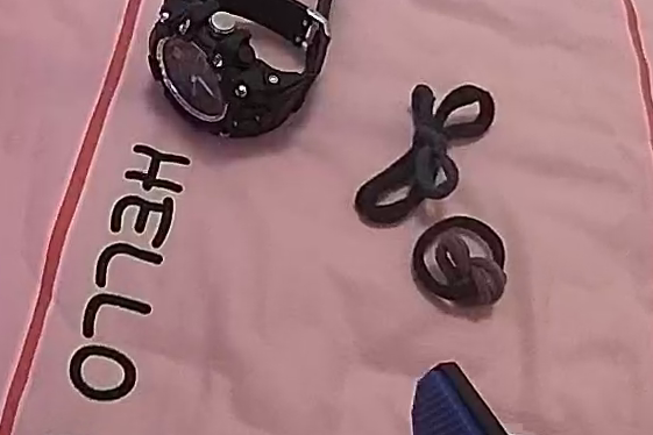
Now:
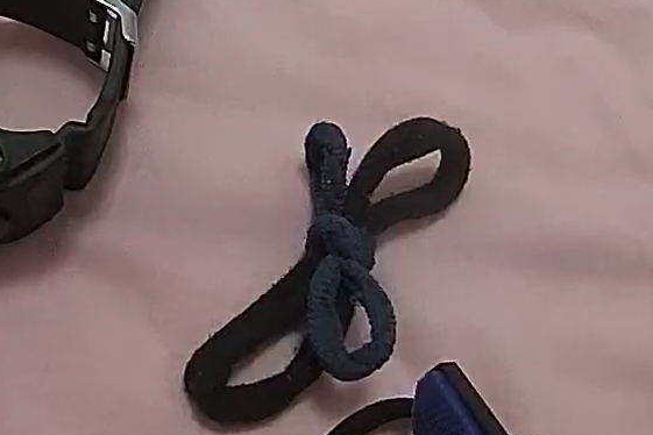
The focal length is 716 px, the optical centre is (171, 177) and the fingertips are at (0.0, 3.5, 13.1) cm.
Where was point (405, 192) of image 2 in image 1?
[462, 122]
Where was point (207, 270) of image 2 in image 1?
[362, 151]
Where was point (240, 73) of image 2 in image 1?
[374, 58]
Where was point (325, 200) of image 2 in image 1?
[422, 121]
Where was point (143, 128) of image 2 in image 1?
[325, 82]
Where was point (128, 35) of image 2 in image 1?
[327, 33]
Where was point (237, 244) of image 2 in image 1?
[377, 140]
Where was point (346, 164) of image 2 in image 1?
[432, 105]
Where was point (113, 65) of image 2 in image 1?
[312, 48]
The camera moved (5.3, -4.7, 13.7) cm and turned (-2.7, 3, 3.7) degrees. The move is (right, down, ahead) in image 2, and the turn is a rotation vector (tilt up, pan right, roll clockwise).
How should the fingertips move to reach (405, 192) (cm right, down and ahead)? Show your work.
In image 1: (462, 122)
Lens distortion: too large to triangulate
Depth: about 14.9 cm
Right of the camera: about 5.1 cm
Down from the camera: about 0.3 cm
From the fingertips = (right, down, depth) - fingertips = (5.1, 0.3, 14.9) - (0.0, 3.5, 13.1) = (5.1, -3.2, 1.8) cm
Between the fingers? no
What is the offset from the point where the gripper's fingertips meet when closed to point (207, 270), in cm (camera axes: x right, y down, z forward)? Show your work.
In image 1: (362, 151)
Lens distortion: small
Without the rotation = (362, 151) rotated by (2.7, -3, -3.7) degrees = (320, 107)
Disparity in y = 107 - 270 = -163 px
Pixels from centre = 107 - 177 = -70 px
Depth = (focal length * move down - pixels from centre * move ahead) / disparity = (716 * (-4.7) - (-70) * 13.7) / (-163) = (-3365.2 - (-959)) / (-163) = -2406.2 / (-163) = 14.8 cm
Right of the camera = (x - centre x) * depth / focal length = (207 - 171) * 14.8 / 716 = 0.7 cm
Down from the camera = (y - centre y) * depth / focal length = (270 - 177) * 14.8 / 716 = 1.9 cm
From the fingertips = (right, down, depth) - fingertips = (0.7, 1.9, 14.8) - (0.0, 3.5, 13.1) = (0.7, -1.6, 1.7) cm
Between the fingers? no
